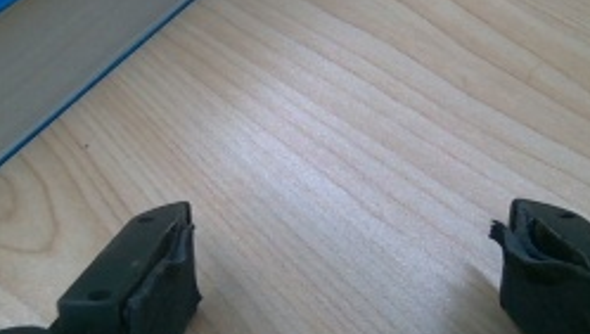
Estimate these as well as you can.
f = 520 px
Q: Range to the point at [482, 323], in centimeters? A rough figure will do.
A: 10cm
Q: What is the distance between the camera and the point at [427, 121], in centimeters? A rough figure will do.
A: 13cm
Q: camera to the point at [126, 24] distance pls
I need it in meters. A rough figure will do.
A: 0.14m
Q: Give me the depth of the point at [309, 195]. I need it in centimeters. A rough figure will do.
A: 12cm
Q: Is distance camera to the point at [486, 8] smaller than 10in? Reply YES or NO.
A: YES
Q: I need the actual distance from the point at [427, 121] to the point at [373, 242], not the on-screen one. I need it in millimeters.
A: 37mm
